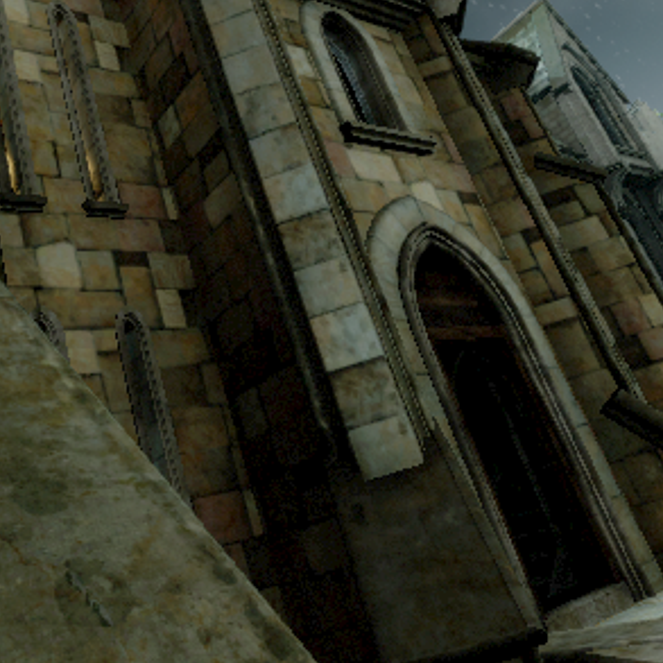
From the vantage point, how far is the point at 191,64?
7959 millimetres

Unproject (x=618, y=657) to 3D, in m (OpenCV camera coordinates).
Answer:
(1.51, 1.74, 4.48)

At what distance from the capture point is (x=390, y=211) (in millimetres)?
7701

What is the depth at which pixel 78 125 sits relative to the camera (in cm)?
781

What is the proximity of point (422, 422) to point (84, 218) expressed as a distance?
4.08m

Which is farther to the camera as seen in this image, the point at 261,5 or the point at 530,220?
the point at 530,220

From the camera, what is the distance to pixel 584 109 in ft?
100

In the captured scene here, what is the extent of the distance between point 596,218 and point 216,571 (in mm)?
10726

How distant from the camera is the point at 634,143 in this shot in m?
32.8

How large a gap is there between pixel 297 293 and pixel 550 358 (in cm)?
353

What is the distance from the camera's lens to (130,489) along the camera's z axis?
1493 mm

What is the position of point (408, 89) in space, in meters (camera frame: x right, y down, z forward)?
(0.96, -3.17, 9.31)

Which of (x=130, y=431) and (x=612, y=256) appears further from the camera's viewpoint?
(x=612, y=256)

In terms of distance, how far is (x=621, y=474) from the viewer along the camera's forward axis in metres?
8.30

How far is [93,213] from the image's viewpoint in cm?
740

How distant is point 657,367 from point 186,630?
10298mm

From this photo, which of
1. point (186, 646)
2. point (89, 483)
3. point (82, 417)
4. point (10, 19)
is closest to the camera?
point (186, 646)

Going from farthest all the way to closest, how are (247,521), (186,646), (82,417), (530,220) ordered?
(530,220), (247,521), (82,417), (186,646)

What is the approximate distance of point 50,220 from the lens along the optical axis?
23.2 ft

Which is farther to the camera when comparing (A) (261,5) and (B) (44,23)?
(B) (44,23)

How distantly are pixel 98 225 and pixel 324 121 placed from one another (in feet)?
8.89

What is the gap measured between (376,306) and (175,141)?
11.9ft

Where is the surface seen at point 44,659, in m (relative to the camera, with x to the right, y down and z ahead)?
(-0.42, 0.47, 1.07)
